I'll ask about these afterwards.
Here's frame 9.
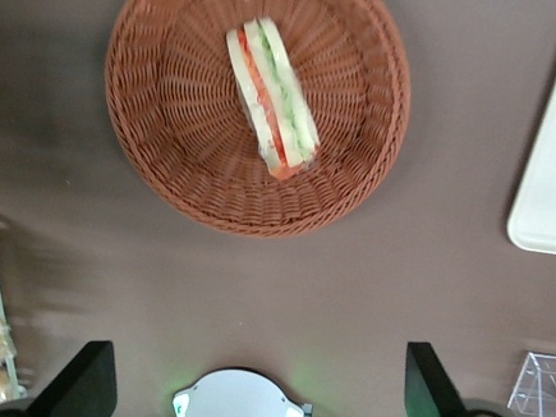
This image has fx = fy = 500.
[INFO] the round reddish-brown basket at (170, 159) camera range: 54.4 cm
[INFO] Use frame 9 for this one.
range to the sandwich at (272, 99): 43.4 cm
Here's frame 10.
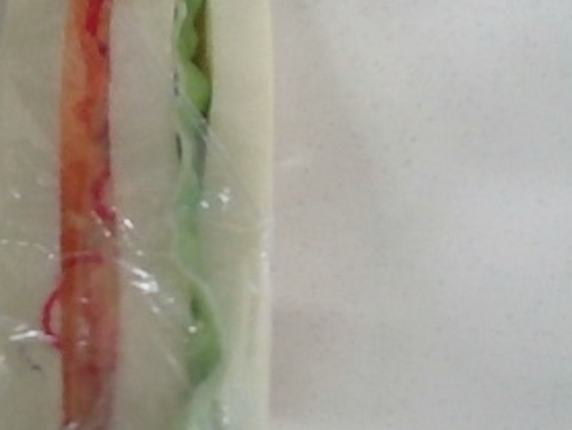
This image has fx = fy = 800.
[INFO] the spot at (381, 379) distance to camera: 21.0 cm
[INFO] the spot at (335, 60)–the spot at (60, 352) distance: 9.2 cm
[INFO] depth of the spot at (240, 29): 14.4 cm
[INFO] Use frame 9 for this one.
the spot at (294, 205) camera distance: 54.1 cm
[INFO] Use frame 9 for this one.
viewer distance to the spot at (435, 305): 62.1 cm
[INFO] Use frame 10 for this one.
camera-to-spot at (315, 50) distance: 17.5 cm
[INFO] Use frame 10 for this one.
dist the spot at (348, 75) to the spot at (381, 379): 8.0 cm
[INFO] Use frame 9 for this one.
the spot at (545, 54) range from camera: 47.2 cm
